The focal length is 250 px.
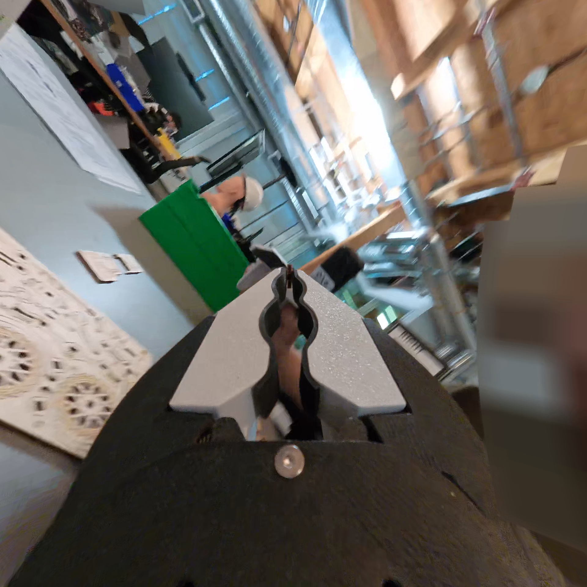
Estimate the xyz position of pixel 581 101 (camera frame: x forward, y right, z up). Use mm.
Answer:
(1794, 2095, 1400)

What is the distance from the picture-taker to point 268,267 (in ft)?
0.86

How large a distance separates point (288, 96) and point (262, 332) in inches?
211.74

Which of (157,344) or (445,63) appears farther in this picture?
(445,63)

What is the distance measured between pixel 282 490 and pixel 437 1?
361.7 cm

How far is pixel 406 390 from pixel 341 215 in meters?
4.60

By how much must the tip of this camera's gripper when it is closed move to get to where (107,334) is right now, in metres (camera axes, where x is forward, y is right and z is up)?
(0.008, -0.121, -0.041)

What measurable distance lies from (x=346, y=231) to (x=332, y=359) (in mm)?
4641

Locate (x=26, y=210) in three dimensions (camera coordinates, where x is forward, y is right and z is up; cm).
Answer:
(16.2, -17.6, 5.5)

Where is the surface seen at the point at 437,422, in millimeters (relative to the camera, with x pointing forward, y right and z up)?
(61, 36, -32)

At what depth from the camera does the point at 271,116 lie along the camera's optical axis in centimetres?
483.6

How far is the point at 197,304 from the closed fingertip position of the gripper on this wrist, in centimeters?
28.9

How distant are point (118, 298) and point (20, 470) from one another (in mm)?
139

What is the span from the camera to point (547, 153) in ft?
6.70

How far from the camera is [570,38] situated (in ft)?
5.48

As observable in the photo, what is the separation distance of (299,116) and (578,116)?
3.71 metres

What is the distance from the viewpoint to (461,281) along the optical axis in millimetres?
2728

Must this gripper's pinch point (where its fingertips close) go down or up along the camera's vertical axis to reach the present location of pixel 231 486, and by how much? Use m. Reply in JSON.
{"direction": "down", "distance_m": 0.051}

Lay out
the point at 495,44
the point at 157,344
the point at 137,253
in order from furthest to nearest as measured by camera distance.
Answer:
the point at 495,44
the point at 137,253
the point at 157,344

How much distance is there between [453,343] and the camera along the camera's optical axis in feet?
10.27

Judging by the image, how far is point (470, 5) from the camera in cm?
170.2

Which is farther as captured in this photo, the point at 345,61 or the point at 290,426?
the point at 345,61

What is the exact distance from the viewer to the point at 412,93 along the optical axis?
281.5 centimetres

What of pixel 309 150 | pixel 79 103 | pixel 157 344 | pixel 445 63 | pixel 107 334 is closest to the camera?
pixel 107 334

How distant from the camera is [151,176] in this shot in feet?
9.29

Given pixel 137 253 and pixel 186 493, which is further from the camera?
pixel 137 253

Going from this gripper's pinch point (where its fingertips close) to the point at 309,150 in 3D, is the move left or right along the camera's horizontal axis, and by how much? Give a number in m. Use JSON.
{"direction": "right", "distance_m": 0.283}
